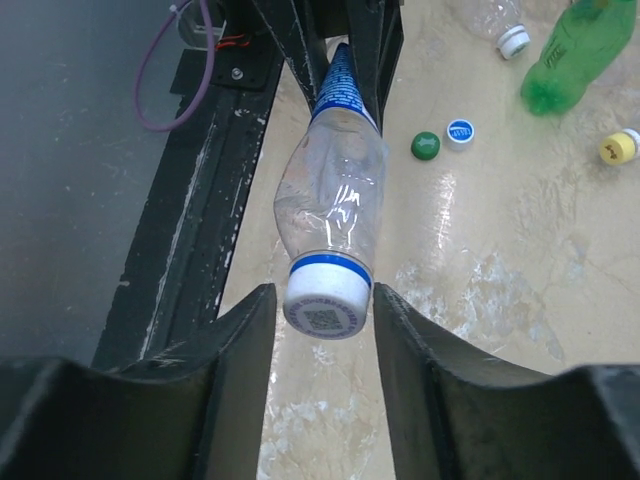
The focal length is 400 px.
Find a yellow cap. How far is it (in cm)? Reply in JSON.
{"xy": [616, 147], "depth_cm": 37.4}
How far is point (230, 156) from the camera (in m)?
0.447
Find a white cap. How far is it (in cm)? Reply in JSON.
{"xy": [516, 39], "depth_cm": 43.0}
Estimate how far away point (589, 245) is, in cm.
39.0
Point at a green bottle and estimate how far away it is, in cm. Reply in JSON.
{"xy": [594, 29], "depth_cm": 32.4}
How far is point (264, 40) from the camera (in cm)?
48.1
